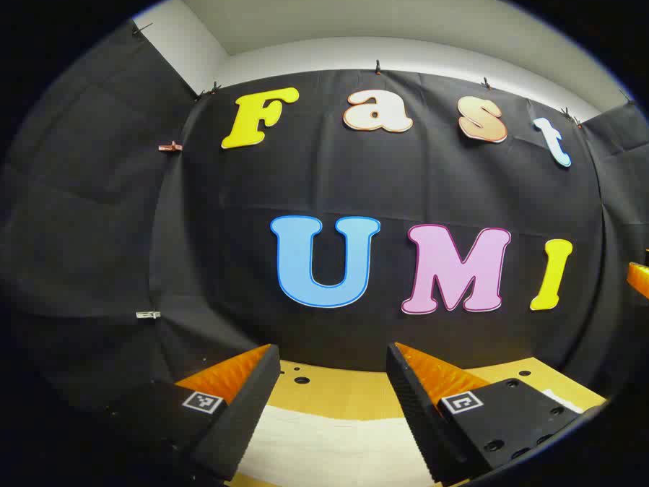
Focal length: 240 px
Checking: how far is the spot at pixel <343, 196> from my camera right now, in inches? about 28.8 inches
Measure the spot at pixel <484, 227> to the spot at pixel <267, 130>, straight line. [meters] about 0.883 meters
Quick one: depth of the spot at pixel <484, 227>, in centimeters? about 62.5 centimeters
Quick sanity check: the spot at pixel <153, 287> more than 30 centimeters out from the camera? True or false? true
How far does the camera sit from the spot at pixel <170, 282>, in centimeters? about 78.8 centimeters
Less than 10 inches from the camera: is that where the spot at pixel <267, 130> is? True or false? false
